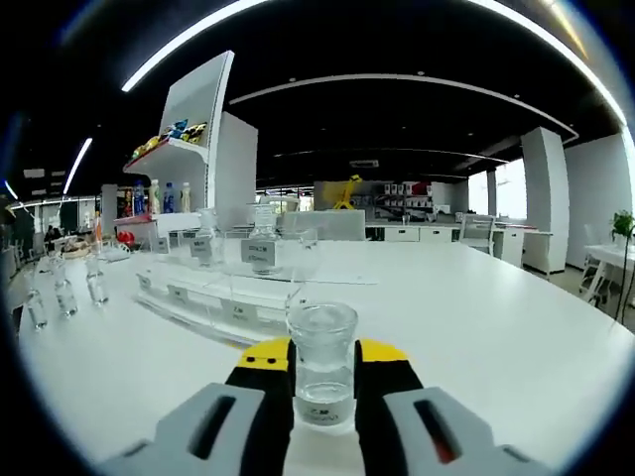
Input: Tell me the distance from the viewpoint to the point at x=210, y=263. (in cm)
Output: approx. 27.0 centimetres
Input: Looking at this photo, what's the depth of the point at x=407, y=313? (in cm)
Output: approx. 27.9 centimetres
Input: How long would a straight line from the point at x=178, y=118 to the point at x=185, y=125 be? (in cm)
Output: approx. 45.6 centimetres
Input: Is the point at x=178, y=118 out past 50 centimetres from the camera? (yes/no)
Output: yes
